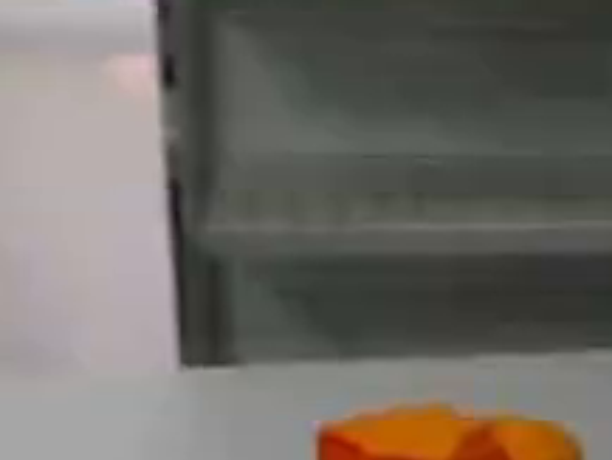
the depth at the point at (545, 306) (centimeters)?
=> 158.8 cm
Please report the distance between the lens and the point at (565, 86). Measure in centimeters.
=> 153.4 cm
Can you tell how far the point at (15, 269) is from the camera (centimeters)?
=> 183.3 cm
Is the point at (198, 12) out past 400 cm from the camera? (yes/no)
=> no
